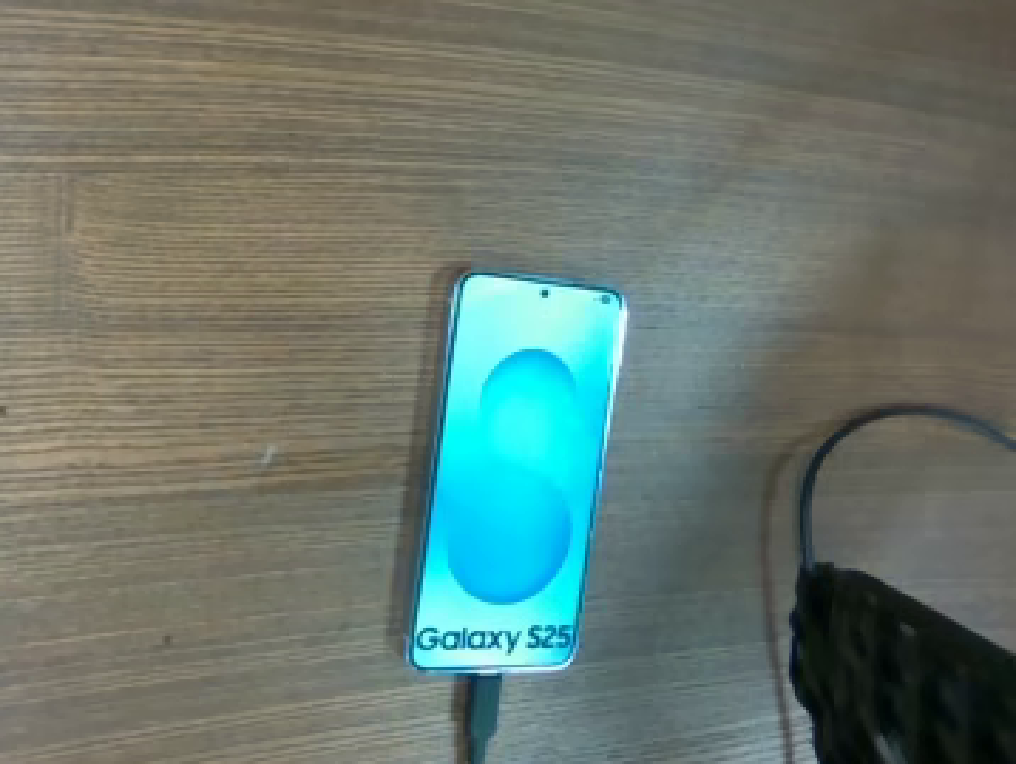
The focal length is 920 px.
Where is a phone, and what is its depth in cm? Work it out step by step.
Location: (534, 328)
Opposite edges: (490, 672), (544, 279)
Size in the image = sqrt((544 - 490)**2 + (672 - 279)**2) = 397 px
Physical size ~ 14.6 cm
Depth = focal length * physical size / size in the image = 920 * 14.6 / 397 = 33.8 cm
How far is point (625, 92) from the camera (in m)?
0.352
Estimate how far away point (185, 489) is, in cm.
30.4
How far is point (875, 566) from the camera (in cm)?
41.5
